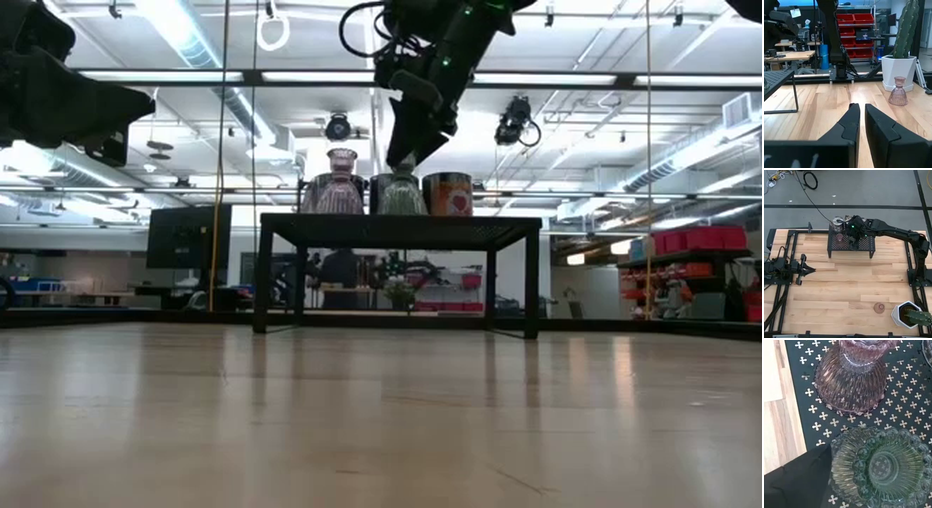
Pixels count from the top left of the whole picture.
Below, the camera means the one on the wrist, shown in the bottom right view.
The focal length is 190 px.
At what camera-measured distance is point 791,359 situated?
7.34 inches

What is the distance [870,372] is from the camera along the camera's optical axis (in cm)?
14.1

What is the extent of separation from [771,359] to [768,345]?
26 millimetres

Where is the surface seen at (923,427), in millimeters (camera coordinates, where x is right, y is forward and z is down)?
(76, 185, 4)

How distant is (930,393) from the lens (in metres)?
0.192

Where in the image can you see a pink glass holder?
(853, 368)

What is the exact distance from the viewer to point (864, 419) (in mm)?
183

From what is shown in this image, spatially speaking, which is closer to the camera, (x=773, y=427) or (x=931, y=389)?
(x=931, y=389)

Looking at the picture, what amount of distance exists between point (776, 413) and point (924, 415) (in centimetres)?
22.6

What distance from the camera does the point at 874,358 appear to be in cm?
11.7

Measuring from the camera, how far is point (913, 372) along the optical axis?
0.637ft

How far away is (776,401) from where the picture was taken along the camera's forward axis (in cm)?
31.7

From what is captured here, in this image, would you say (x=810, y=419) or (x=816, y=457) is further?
(x=810, y=419)

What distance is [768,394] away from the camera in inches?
12.52

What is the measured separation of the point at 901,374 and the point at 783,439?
205mm

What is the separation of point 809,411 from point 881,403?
69 millimetres

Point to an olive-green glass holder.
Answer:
[879,466]

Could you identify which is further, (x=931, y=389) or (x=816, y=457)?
(x=931, y=389)

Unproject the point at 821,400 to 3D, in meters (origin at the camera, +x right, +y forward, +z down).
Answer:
(-0.024, 0.181, -0.022)
